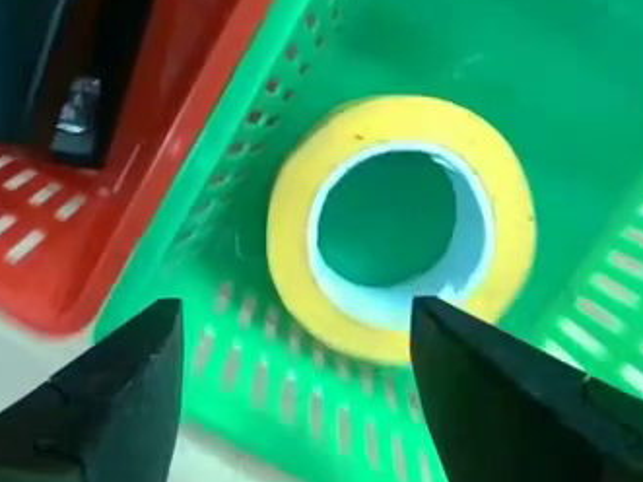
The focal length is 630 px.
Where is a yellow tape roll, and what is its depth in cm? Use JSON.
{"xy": [354, 313], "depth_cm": 14.7}
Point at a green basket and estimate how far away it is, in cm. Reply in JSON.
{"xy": [609, 0], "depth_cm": 15.4}
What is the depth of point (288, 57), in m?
0.116
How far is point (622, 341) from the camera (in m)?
0.145
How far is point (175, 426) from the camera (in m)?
0.098
